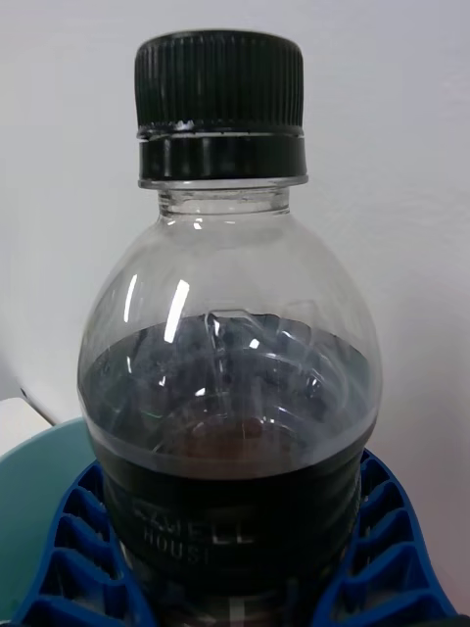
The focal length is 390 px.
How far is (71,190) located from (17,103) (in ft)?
0.274

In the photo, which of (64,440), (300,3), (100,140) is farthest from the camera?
(64,440)

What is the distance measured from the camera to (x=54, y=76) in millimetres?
267

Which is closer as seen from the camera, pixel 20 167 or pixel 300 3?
pixel 300 3

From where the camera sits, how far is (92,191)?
302mm

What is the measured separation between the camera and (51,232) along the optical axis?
369 mm

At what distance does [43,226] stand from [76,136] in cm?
12.4

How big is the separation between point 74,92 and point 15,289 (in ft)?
1.116

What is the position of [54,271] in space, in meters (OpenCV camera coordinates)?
(-0.186, -0.047, 0.403)

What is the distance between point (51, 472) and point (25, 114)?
29.8cm

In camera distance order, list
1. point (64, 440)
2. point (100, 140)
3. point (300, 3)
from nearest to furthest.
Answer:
point (300, 3), point (100, 140), point (64, 440)

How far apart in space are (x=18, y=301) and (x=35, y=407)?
0.920ft

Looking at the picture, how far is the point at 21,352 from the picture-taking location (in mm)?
615

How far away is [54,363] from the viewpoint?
534 mm

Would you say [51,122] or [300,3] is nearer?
[300,3]

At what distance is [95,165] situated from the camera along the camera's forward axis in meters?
0.286

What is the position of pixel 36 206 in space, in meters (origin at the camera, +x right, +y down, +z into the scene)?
(-0.187, -0.106, 0.367)

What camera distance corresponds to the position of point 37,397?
0.673 m

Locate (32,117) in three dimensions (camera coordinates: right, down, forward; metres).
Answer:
(-0.159, -0.160, 0.306)

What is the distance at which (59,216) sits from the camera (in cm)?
34.7

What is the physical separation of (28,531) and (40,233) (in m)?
0.272

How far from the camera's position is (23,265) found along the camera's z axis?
46.1 cm
